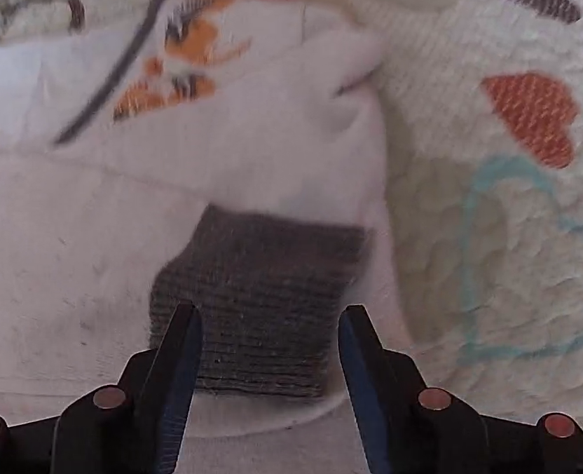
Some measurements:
<question>Do you see a grey cuff anywhere? Format: JSON</question>
<answer>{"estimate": true}</answer>
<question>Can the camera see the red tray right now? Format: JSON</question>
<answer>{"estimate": false}</answer>
<question>What is the distance between the camera and the point at [200, 386]? Answer in inches. Format: JSON</question>
<answer>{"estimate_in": 6}</answer>
